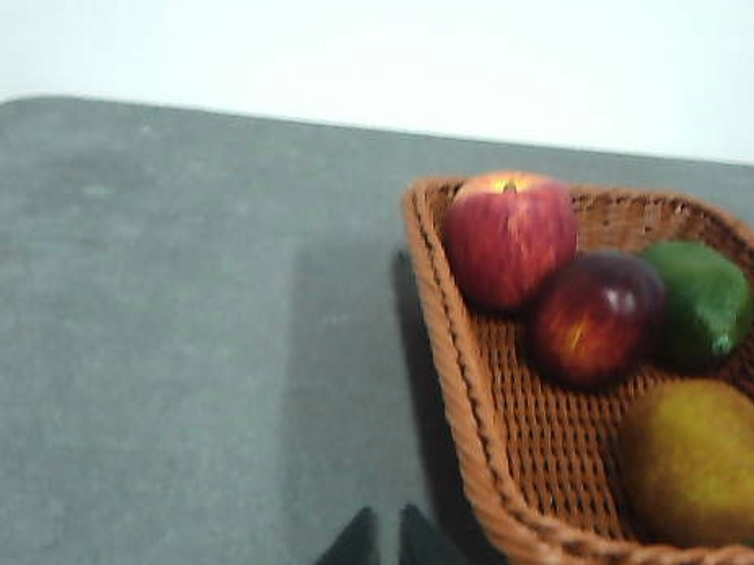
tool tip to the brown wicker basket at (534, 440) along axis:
7 inches
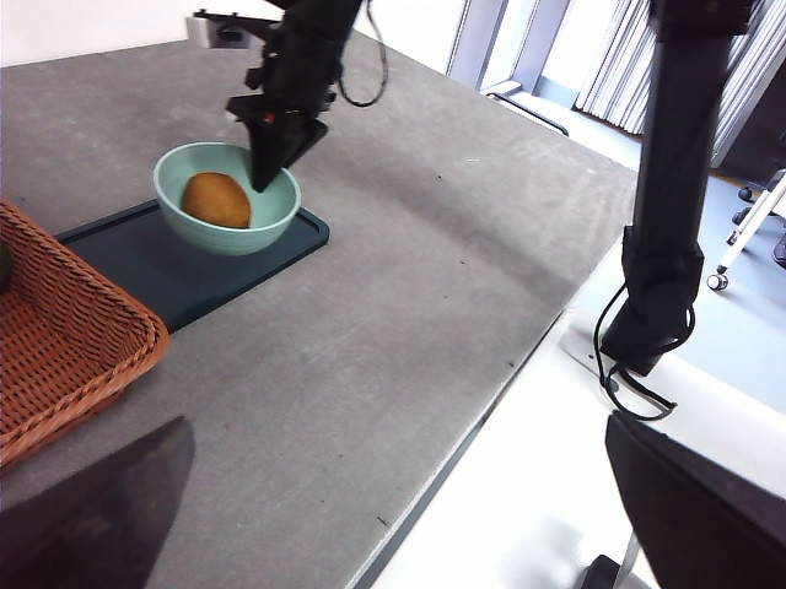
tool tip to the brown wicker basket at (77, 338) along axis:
12 inches
